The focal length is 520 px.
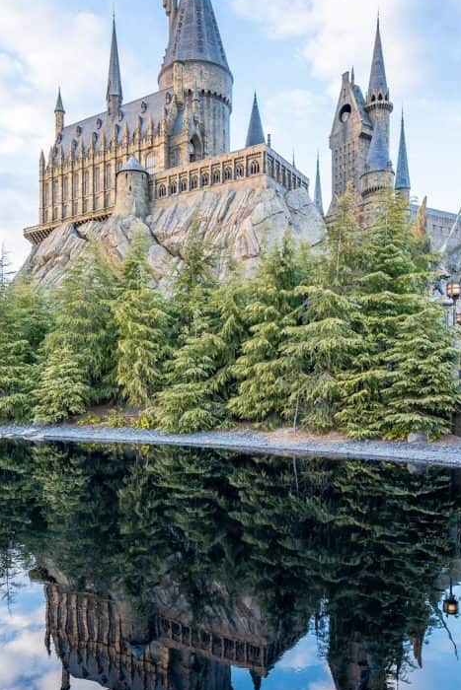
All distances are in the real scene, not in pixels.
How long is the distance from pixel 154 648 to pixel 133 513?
12.5ft

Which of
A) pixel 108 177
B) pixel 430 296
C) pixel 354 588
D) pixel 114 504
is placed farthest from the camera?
pixel 108 177

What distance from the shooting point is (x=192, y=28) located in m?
55.5

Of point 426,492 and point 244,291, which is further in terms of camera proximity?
point 244,291

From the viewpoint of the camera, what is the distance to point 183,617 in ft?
12.8

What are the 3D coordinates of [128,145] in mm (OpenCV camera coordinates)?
(-10429, -20144, 54649)

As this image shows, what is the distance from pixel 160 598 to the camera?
4.21 m

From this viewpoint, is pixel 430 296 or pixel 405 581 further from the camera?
pixel 430 296

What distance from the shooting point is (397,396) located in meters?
14.9

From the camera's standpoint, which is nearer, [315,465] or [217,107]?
[315,465]

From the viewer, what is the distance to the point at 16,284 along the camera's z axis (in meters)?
28.0

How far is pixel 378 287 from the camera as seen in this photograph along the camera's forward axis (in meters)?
16.6

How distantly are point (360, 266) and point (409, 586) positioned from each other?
1412cm

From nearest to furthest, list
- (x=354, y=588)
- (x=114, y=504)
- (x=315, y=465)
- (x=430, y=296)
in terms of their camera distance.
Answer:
(x=354, y=588) < (x=114, y=504) < (x=315, y=465) < (x=430, y=296)

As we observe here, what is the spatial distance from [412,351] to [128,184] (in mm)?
40379

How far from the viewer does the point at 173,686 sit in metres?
3.01

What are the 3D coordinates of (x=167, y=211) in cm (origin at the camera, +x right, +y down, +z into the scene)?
(-572, -1184, 4768)

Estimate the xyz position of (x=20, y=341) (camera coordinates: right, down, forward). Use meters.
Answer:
(-9.06, -0.14, 21.97)

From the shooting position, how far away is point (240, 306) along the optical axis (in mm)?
19120

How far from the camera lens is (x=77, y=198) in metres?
57.1

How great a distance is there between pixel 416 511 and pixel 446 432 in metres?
7.71

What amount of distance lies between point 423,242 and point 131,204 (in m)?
35.7

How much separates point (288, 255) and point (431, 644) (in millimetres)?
15376
